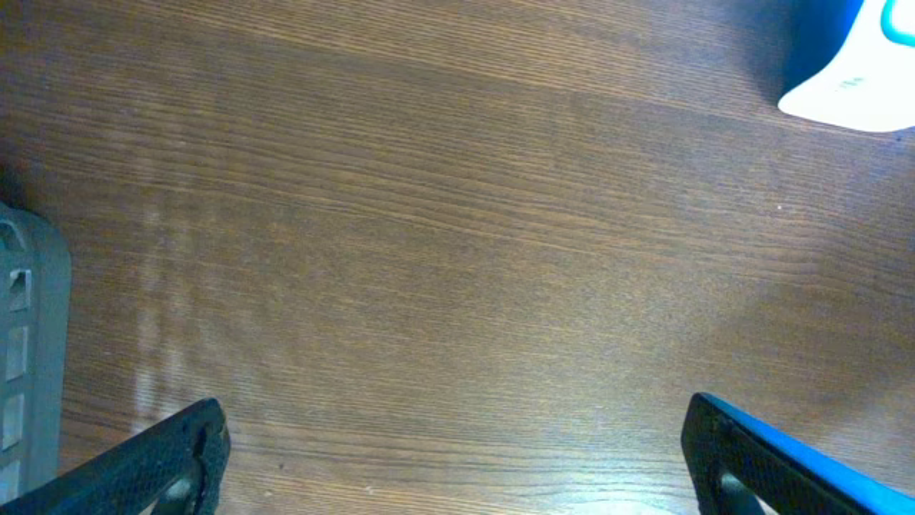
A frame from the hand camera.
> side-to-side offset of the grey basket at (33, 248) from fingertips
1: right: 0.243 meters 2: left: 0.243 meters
2
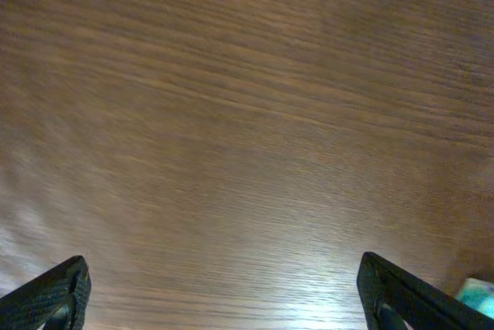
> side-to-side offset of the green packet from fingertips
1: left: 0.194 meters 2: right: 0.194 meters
2
